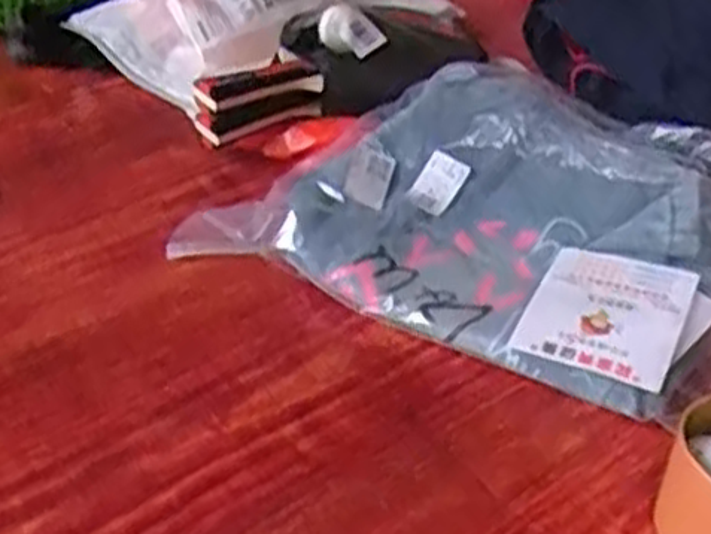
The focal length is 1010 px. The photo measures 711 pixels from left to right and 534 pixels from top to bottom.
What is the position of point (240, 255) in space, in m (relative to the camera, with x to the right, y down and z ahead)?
(-0.079, -0.008, 0.693)

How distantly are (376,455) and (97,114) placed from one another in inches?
18.14

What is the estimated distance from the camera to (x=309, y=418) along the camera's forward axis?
1.871ft

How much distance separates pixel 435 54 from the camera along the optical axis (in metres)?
0.84

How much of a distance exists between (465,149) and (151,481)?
327mm

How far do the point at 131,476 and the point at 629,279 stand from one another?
0.32 m

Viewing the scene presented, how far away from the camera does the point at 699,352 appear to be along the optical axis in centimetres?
58.9

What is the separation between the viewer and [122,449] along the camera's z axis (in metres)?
0.55

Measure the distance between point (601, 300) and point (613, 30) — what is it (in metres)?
0.32

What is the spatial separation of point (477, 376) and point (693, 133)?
271mm

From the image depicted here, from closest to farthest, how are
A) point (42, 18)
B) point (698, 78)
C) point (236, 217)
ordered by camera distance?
point (236, 217)
point (698, 78)
point (42, 18)

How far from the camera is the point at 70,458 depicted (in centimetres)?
54.9

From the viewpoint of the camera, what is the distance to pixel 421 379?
0.60 m

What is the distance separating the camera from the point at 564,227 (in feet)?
2.26

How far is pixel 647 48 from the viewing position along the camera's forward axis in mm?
818

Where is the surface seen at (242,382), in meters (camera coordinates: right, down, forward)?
(-0.067, 0.069, 0.598)

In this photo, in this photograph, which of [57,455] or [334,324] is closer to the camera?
[57,455]

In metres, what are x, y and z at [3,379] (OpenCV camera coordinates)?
(-0.209, 0.067, 0.599)

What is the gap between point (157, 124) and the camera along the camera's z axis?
0.81 m

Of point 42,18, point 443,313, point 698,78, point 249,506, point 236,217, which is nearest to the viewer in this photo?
point 249,506

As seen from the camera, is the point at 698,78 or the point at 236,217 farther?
the point at 698,78

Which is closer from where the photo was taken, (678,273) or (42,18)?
(678,273)

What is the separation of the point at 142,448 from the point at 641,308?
305 mm
